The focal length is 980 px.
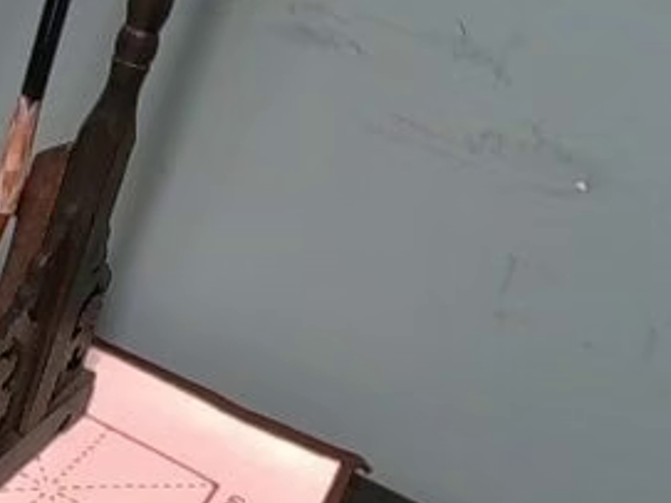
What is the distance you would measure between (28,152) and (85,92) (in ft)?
0.45

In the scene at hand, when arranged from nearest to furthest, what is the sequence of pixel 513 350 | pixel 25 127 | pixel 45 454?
pixel 25 127
pixel 45 454
pixel 513 350

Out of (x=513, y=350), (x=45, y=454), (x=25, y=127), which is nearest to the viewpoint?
(x=25, y=127)

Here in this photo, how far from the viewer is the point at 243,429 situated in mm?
416

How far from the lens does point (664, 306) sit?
0.39m

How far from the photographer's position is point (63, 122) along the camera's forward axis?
43.0 cm

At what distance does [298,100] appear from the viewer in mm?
399

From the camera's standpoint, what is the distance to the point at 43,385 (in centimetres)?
32.3

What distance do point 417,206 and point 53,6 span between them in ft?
0.57

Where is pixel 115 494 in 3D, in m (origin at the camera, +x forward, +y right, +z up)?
(0.351, -0.082, -0.090)

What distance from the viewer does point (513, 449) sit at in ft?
1.37

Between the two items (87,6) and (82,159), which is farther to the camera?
(87,6)

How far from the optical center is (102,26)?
416mm

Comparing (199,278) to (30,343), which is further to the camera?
(199,278)

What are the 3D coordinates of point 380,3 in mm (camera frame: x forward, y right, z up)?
(383, 16, 95)

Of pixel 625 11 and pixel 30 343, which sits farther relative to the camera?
pixel 625 11

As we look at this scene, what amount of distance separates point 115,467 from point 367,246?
0.446 feet

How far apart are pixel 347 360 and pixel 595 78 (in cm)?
15.2

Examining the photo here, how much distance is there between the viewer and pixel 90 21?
416 millimetres

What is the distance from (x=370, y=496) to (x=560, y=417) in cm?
8.6

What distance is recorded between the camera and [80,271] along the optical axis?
0.31m

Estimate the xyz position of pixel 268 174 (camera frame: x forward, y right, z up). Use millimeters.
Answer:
(409, -29, 32)

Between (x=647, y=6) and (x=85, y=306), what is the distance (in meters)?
0.23
